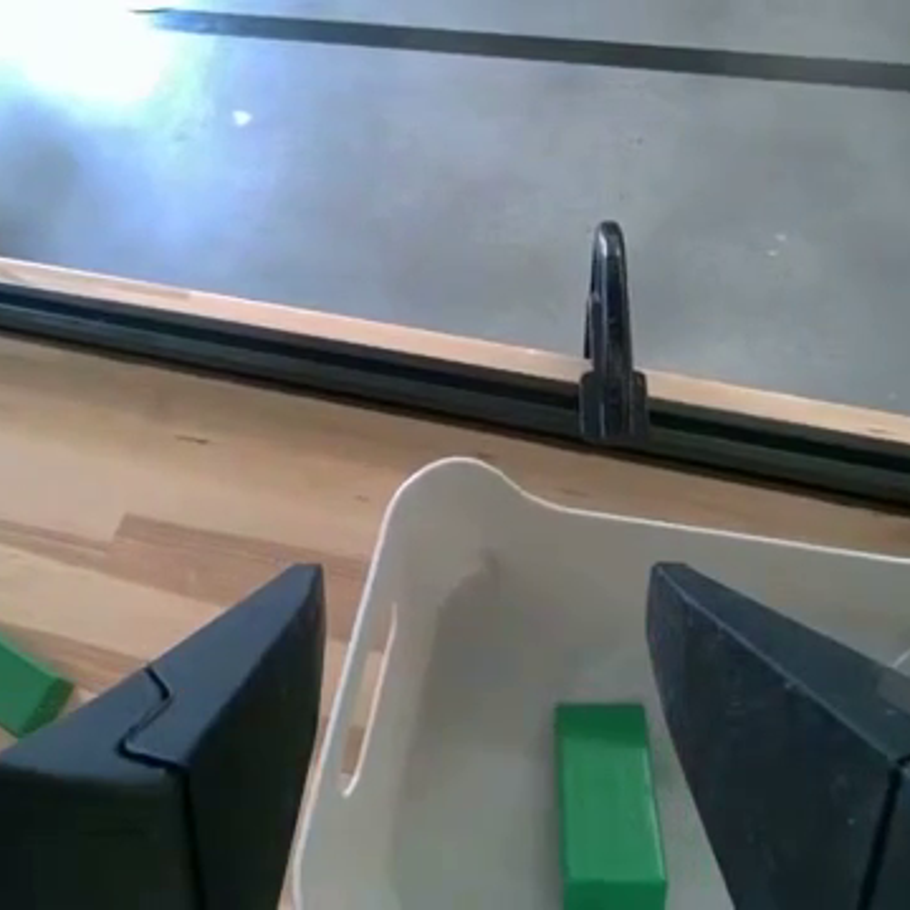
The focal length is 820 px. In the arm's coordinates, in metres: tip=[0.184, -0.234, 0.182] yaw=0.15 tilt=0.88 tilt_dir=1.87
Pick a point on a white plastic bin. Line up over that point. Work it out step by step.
White plastic bin: pixel (428, 547)
Going straight down, the gripper lands at: (544, 789)
Gap right in the picture ≈ -0.032 m
Gap up in the picture ≈ 0.072 m
Picture right, in the arm's axes = (cos(yaw), sin(yaw)) = (cos(0.15), sin(0.15)) = (0.989, 0.149)
Picture up, in the arm's axes = (-sin(yaw), cos(yaw)) = (-0.149, 0.989)
Move = gap right × picture right + gap up × picture up = -0.032 × (0.989, 0.149) + 0.072 × (-0.149, 0.989) = (-0.042, 0.066) m
Target = tip + move = (0.184, -0.234) + (-0.042, 0.066) = (0.142, -0.168) m
Distance to move = √((-0.042)² + 0.066²) = 0.078 m
Lined up to begin with (within 0.02 m)? 0.078 ≥ 0.02, so no
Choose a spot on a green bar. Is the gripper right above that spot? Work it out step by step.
Green bar: pixel (607, 797)
Going straight down, the gripper lands at: (544, 789)
Gap right in the picture ≈ 0.021 m
Gap up in the picture ≈ -0.004 m
Picture right, in the arm's axes = (cos(yaw), sin(yaw)) = (cos(0.15), sin(0.15)) = (0.989, 0.149)
Picture up, in the arm's axes = (-sin(yaw), cos(yaw)) = (-0.149, 0.989)
Move = gap right × picture right + gap up × picture up = 0.021 × (0.989, 0.149) + (-0.004) × (-0.149, 0.989) = (0.021, -0.001) m
Target = tip + move = (0.184, -0.234) + (0.021, -0.001) = (0.205, -0.235) m
Distance to move = √(0.021² + (-0.001)²) = 0.021 m
Lined up (within 0.02 m)? 0.021 ≥ 0.02, so no
